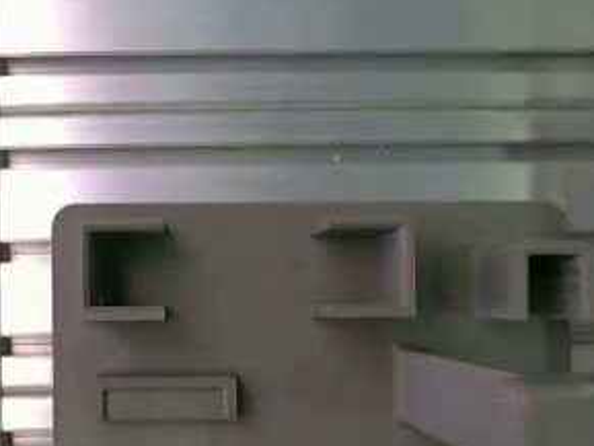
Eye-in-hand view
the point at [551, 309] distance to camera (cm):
34.0
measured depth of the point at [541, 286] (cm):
34.6
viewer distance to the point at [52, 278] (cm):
33.1
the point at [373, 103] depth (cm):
36.1
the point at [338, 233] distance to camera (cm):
32.5
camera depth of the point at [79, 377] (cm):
32.6
